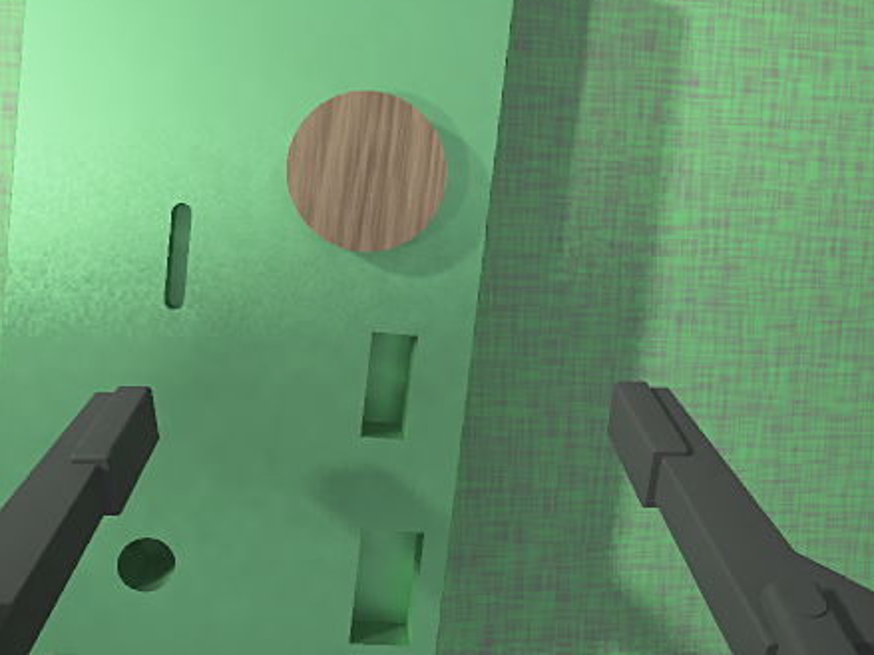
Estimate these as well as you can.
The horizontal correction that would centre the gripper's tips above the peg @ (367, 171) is 5 cm.
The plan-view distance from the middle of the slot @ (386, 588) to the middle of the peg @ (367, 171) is 10 cm.
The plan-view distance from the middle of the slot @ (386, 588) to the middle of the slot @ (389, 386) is 5 cm.
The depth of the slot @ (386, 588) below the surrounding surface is 1 cm.
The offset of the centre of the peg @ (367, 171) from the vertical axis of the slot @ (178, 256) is 4 cm.
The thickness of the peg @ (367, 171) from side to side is 3 cm.
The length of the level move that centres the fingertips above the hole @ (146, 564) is 7 cm.
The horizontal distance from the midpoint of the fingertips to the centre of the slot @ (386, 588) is 5 cm.
